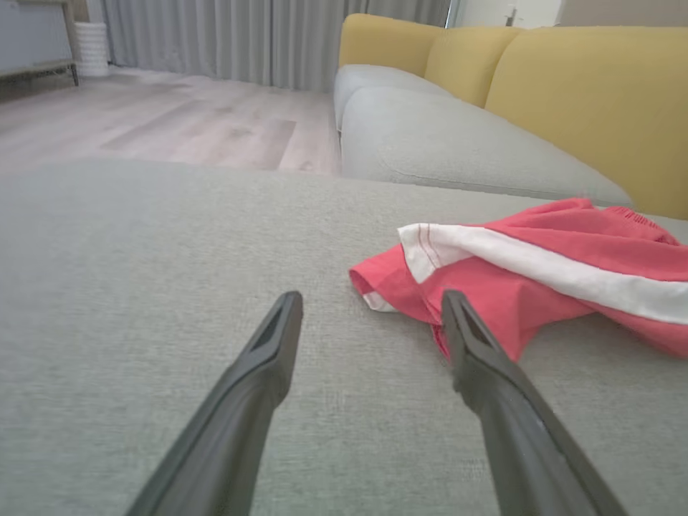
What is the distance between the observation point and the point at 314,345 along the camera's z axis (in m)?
0.189

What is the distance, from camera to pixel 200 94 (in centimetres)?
260.5

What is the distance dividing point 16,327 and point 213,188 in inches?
7.96

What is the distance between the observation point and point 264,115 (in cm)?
230.4

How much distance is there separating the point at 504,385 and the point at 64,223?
32.2cm

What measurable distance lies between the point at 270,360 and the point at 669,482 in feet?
0.661

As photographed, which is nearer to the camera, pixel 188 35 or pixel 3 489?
pixel 3 489

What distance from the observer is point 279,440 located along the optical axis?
0.488 feet

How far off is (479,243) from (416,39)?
2787 millimetres

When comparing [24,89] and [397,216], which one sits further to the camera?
[24,89]

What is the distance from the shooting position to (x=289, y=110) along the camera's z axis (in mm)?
2566

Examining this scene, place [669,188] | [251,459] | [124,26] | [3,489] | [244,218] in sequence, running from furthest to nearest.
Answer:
[124,26] > [669,188] > [244,218] > [3,489] > [251,459]

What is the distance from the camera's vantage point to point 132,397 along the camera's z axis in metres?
0.159

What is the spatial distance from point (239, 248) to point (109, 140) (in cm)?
167.6

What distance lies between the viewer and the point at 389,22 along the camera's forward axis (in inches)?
98.61

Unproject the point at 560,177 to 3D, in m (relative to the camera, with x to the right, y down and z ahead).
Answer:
(0.424, -0.159, 0.661)

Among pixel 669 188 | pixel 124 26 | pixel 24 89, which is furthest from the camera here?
pixel 124 26

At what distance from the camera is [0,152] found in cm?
133.6

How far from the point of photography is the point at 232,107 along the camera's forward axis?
239.7 cm

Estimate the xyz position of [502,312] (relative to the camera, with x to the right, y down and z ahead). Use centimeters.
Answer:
(8.2, 2.8, 17.4)

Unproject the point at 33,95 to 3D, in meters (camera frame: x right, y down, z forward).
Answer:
(-1.777, -0.930, 2.077)

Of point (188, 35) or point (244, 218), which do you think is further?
point (188, 35)

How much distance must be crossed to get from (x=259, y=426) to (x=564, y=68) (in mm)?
1316
